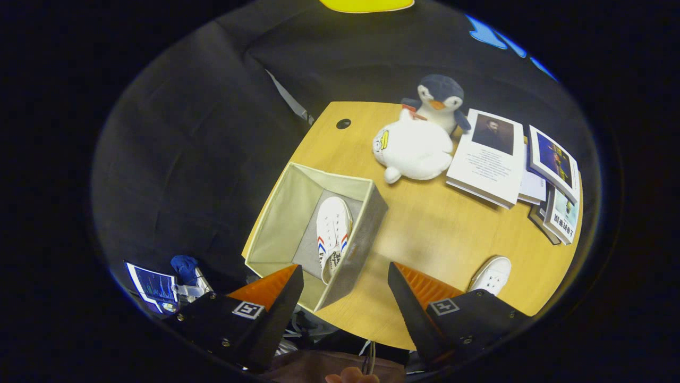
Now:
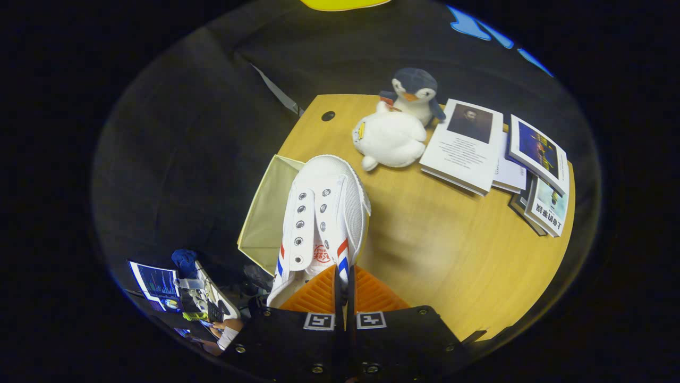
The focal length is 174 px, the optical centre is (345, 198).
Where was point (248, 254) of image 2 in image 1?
[254, 268]
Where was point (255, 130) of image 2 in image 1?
[264, 136]
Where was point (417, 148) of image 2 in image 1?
[444, 160]
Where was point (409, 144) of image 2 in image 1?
[436, 156]
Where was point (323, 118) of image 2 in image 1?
[338, 126]
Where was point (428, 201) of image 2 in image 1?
[453, 215]
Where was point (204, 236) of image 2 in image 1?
[206, 244]
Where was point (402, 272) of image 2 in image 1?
hidden
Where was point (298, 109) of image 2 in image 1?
[307, 116]
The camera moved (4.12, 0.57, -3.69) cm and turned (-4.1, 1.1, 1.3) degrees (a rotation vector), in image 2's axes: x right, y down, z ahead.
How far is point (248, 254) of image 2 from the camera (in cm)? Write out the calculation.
Match in image 1: (254, 268)
Lens distortion: too large to triangulate
Depth by eye: about 35.5 cm
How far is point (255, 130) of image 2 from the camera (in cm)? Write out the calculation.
Match in image 1: (264, 136)
Lens distortion: too large to triangulate
Depth by eye: about 88.9 cm
